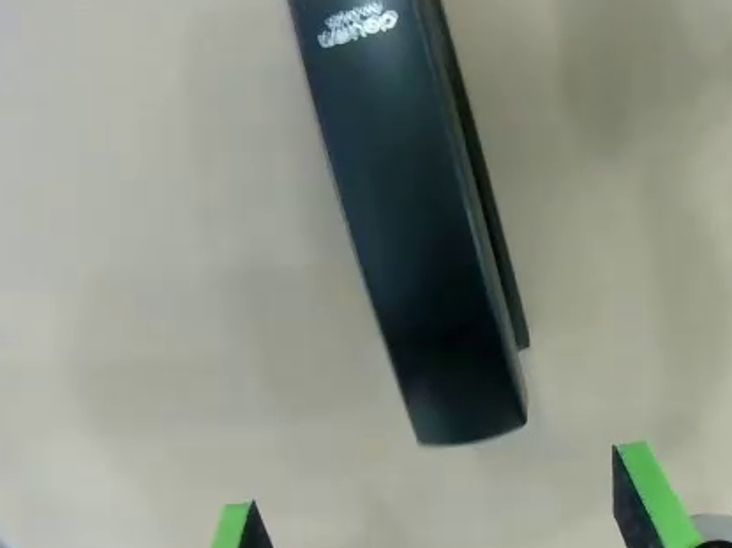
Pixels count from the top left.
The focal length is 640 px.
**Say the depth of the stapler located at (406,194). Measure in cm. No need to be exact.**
13 centimetres.

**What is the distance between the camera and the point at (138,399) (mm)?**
226 millimetres.

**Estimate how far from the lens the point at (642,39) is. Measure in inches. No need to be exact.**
6 inches.

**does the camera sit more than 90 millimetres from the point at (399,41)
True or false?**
True.

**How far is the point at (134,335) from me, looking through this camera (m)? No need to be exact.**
0.21 metres.

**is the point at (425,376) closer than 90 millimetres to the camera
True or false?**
False.

